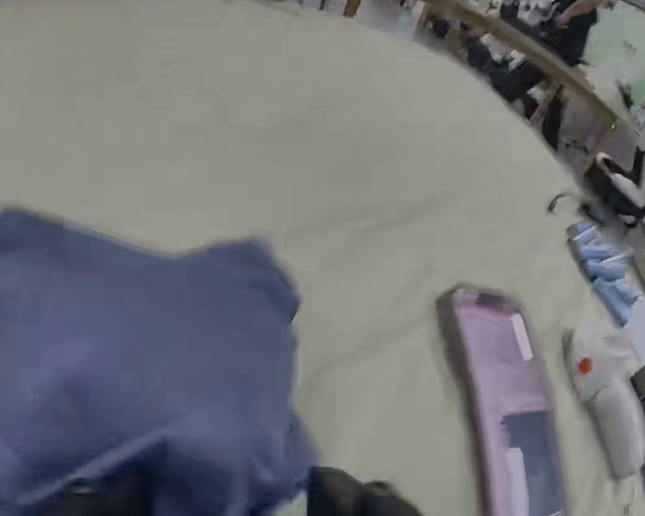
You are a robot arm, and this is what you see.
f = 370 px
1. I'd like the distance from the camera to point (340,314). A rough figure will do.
approx. 22 centimeters
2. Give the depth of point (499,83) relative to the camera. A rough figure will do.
approx. 346 centimeters
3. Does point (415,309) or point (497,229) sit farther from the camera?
point (497,229)
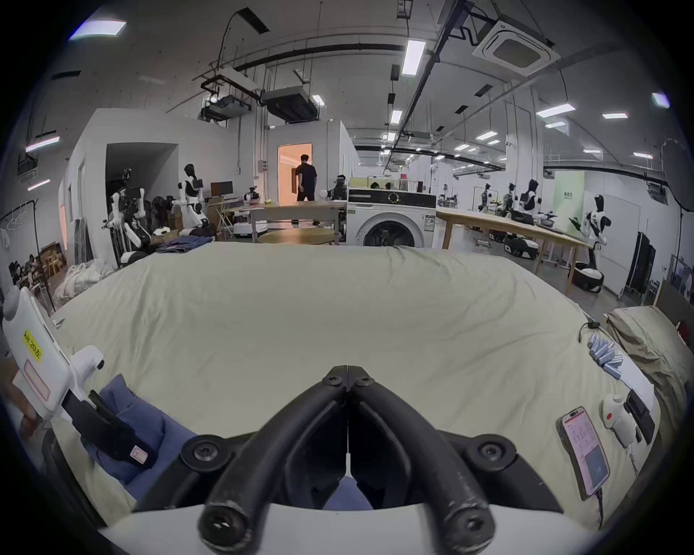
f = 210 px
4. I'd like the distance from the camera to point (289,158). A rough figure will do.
approx. 601 centimeters
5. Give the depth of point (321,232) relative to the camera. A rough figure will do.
approx. 192 centimeters
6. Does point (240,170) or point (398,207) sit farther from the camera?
point (240,170)
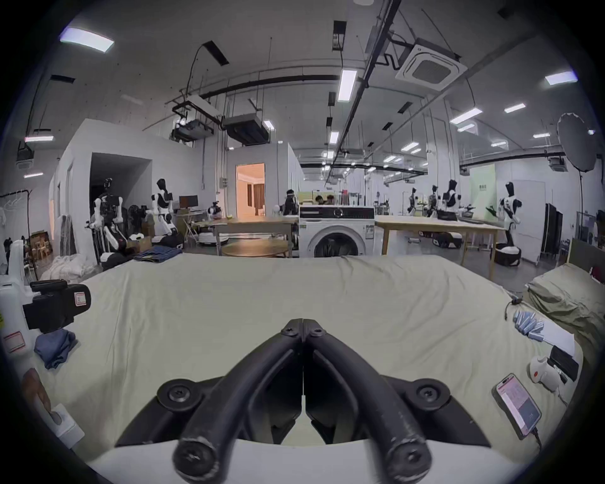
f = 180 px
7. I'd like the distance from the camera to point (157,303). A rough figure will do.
approx. 44 centimeters
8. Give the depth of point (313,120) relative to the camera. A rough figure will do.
approx. 744 centimeters
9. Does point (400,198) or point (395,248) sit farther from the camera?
point (400,198)
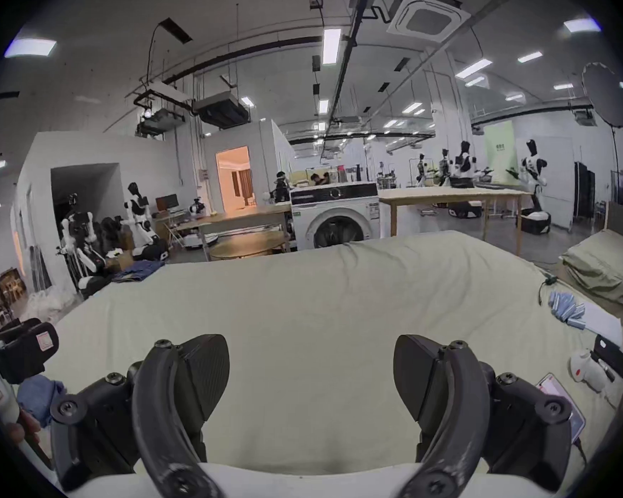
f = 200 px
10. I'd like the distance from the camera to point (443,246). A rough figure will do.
approx. 75 centimeters
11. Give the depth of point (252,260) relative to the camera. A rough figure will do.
approx. 94 centimeters
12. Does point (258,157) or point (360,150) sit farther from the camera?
point (360,150)
